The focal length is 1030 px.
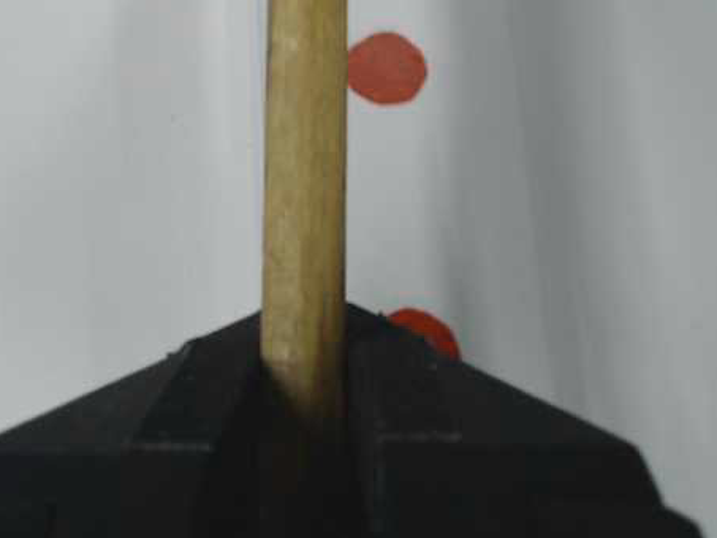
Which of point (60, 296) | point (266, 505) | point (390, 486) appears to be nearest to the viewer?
point (390, 486)

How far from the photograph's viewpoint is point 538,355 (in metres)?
0.221

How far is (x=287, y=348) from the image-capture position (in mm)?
127

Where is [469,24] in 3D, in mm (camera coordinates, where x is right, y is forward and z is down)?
(25, 236, -56)

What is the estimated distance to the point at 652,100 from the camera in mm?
239

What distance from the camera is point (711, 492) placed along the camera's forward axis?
219 millimetres

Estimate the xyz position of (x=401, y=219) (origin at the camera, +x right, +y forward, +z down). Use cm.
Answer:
(0.9, 22.2, -1.1)

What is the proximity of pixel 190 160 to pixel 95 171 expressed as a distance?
0.021m

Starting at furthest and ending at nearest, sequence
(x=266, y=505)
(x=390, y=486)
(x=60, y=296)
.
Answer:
(x=60, y=296)
(x=266, y=505)
(x=390, y=486)

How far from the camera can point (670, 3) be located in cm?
24.6

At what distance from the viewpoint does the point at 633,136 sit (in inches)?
9.32

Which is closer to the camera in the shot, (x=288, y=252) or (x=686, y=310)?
(x=288, y=252)

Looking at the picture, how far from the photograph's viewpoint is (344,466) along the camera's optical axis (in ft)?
0.418

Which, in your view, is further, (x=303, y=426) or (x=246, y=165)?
(x=246, y=165)

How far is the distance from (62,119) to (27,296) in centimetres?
4.0

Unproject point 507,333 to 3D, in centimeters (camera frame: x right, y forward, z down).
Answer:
(3.2, 22.1, 1.4)

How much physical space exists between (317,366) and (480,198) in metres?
0.109

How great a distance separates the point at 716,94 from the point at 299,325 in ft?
0.500

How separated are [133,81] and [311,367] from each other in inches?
4.85

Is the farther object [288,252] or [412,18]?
[412,18]

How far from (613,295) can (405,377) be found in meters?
0.130

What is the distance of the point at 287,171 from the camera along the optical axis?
131 mm

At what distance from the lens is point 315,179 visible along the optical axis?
131 millimetres
